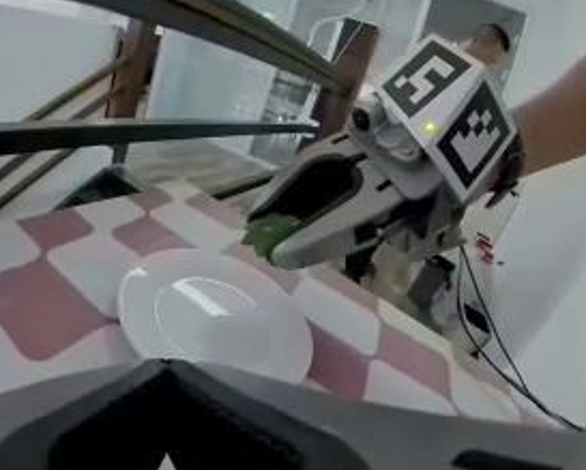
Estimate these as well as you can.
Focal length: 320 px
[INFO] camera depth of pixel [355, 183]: 239 mm
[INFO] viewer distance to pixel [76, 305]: 188 mm
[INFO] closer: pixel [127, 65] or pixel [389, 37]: Pixel [127, 65]
